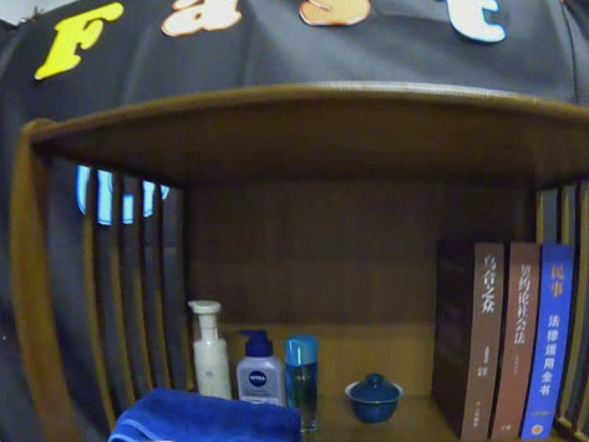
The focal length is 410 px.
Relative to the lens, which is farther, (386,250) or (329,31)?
(329,31)

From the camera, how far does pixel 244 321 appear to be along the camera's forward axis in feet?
1.830

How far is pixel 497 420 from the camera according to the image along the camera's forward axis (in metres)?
0.336

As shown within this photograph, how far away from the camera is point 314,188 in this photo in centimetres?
58.2

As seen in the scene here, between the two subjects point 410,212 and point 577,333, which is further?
point 410,212

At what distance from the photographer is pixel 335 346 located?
538 mm

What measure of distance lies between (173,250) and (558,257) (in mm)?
490

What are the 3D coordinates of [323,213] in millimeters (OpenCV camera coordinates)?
(39, -13, 573)

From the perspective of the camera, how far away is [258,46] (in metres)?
1.052

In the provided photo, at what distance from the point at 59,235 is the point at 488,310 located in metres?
1.038

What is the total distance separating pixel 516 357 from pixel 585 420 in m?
0.129

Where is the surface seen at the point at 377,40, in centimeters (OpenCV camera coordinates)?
(20.3, -60.2, 103.8)

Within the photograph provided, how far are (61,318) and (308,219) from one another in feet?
2.644

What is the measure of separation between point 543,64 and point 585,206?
935 millimetres

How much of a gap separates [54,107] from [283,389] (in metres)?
1.185

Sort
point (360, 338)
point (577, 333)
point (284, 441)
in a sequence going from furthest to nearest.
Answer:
point (360, 338) > point (577, 333) > point (284, 441)

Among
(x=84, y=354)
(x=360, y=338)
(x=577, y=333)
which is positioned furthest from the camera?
(x=84, y=354)

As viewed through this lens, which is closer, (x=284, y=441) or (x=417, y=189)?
(x=284, y=441)

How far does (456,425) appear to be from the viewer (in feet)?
1.174

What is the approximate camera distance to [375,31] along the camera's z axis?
1.044 metres

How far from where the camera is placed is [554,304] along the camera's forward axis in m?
0.345

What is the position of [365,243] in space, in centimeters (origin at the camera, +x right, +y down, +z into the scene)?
(9.7, 3.4, 55.7)

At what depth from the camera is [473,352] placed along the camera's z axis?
1.183ft
